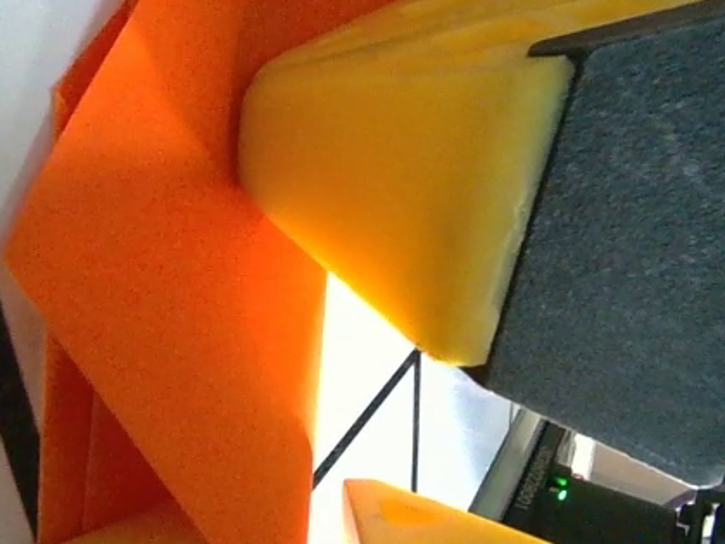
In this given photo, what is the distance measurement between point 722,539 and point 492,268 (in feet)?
0.994

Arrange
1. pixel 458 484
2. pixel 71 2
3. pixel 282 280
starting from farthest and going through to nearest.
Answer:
pixel 458 484 > pixel 282 280 > pixel 71 2

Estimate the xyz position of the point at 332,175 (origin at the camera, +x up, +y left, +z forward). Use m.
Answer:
(0.011, 0.003, 0.075)

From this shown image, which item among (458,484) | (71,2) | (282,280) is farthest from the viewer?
(458,484)

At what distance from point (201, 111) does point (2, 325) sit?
32 millimetres

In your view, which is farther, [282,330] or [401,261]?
[282,330]

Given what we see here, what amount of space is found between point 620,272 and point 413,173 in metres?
0.023

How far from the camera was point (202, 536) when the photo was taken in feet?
0.238

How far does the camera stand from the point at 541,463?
357 mm

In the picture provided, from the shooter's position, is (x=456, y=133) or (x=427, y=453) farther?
(x=427, y=453)

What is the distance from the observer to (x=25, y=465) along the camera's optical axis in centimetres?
6.6

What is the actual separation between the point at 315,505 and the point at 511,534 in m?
0.063

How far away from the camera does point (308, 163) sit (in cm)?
7.6

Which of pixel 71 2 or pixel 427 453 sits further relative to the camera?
pixel 427 453

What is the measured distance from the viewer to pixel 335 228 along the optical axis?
7.7 cm

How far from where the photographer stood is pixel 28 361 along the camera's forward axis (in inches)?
2.50

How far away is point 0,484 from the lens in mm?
63

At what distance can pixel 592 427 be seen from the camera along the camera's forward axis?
79mm

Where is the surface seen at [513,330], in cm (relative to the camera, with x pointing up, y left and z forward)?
(-0.6, -1.5, 7.3)

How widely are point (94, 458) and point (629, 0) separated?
0.075 metres

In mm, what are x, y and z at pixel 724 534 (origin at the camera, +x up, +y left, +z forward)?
(-113, -155, 312)

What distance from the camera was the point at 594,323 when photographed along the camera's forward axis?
0.237 ft
